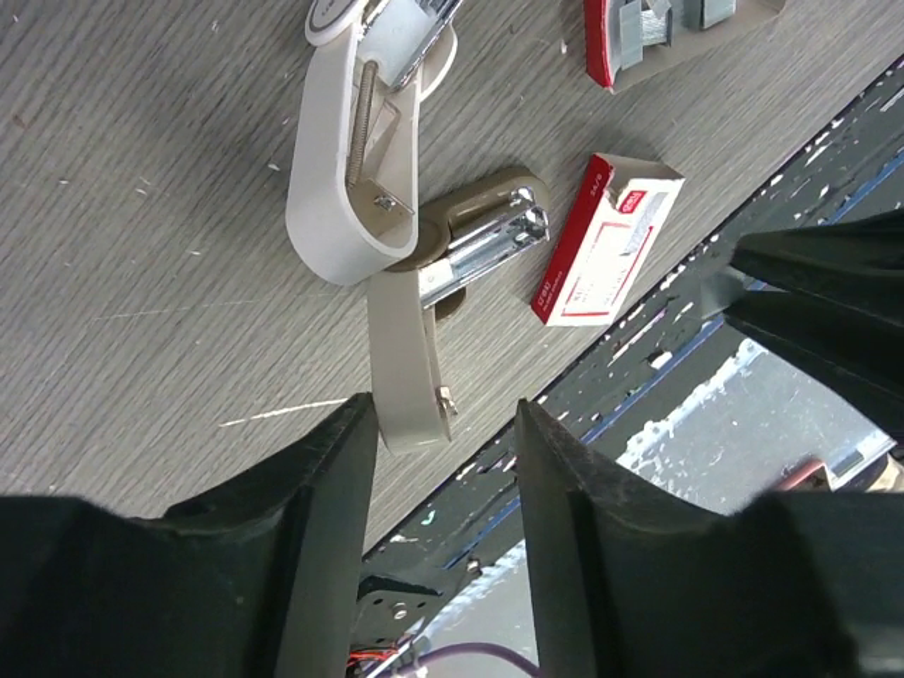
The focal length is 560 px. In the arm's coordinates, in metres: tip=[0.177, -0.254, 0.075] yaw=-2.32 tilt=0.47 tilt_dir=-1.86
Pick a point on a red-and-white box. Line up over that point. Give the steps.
Red-and-white box: pixel (626, 198)
Going straight down, the gripper lands at: (369, 284)
Gap right in the picture: about 0.088 m
Gap up in the picture: about 0.026 m
Picture right, in the arm's axes = (cos(yaw), sin(yaw)) = (cos(-2.32), sin(-2.32)) = (-0.681, -0.732)
Picture up, in the arm's axes = (-sin(yaw), cos(yaw)) = (0.732, -0.681)
Move = gap right * picture right + gap up * picture up = 0.088 * (-0.681, -0.732) + 0.026 * (0.732, -0.681) = (-0.041, -0.082) m
Target = tip + move = (0.177, -0.254) + (-0.041, -0.082) = (0.136, -0.336) m
Distance to move = sqrt((-0.041)^2 + (-0.082)^2) = 0.092 m
Already lined up (within 0.02 m)? 0.092 >= 0.02, so no
